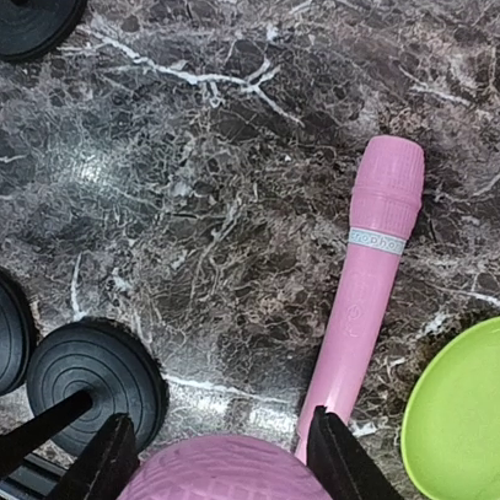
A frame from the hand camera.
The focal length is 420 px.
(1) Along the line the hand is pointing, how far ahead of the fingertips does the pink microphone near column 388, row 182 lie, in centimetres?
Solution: Around 15.9 centimetres to go.
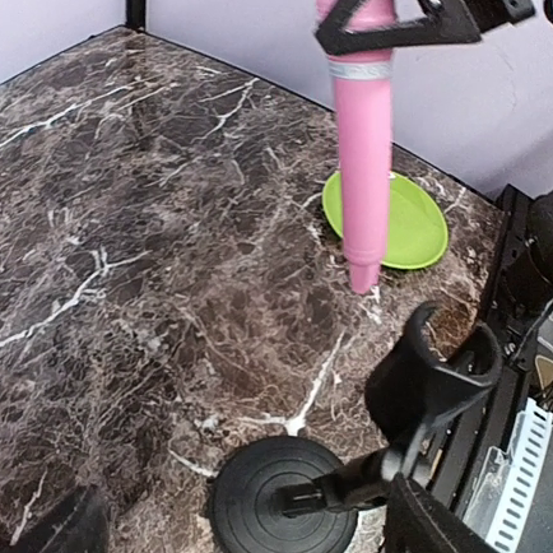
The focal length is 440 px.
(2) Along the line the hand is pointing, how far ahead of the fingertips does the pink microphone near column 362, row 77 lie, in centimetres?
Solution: Around 17.0 centimetres to go.
